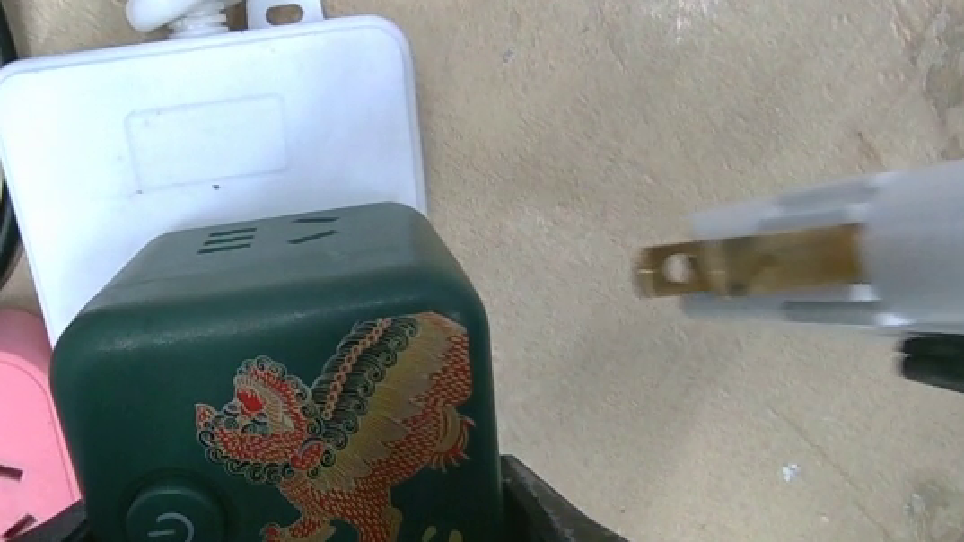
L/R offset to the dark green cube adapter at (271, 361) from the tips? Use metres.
0.004 m left
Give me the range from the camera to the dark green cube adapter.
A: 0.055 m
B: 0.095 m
B
